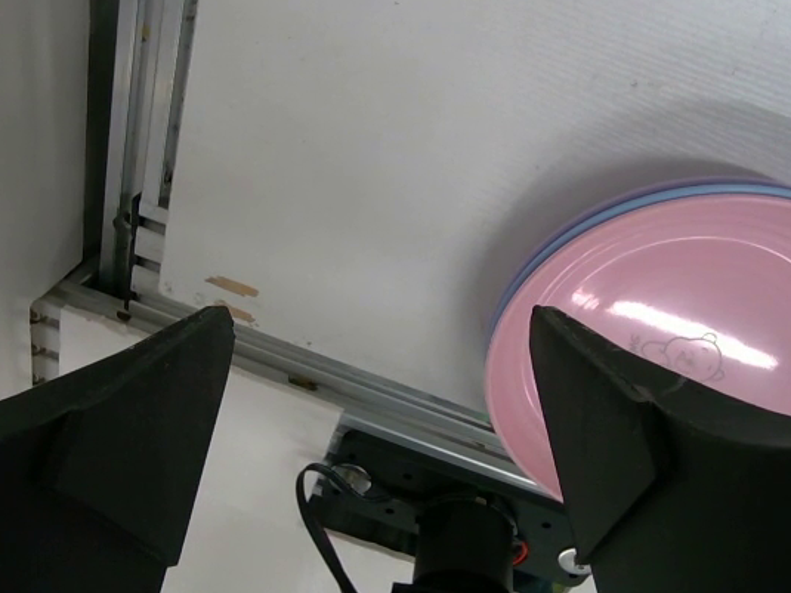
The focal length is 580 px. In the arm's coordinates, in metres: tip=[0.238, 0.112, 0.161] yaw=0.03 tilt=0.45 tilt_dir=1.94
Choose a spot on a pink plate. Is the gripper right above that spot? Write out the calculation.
Pink plate: pixel (738, 292)
Going straight down, the gripper lands at: (436, 152)
Offset right in the picture ≈ 0.149 m
Offset up in the picture ≈ -0.062 m
Picture right, in the arm's axes = (cos(yaw), sin(yaw)) = (cos(0.03), sin(0.03)) = (1.000, 0.030)
Picture up, in the arm's axes = (-sin(yaw), cos(yaw)) = (-0.030, 1.000)
Move = offset right · picture right + offset up · picture up = 0.149 · (1.000, 0.030) + (-0.062) · (-0.030, 1.000) = (0.151, -0.058) m
New position = tip + move = (0.238, 0.112) + (0.151, -0.058) = (0.389, 0.054) m
Length of the move = √(0.151² + (-0.058)²) = 0.162 m
Lined up (within 0.02 m)? 0.162 ≥ 0.02, so no
